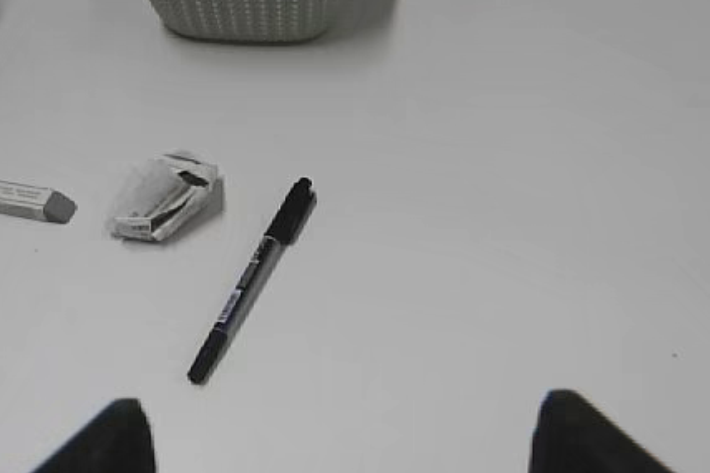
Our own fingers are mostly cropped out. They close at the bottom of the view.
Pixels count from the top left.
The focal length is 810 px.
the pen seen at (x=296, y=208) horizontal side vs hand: Left
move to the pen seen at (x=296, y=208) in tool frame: Left 0.023 m, down 0.071 m, forward 0.328 m
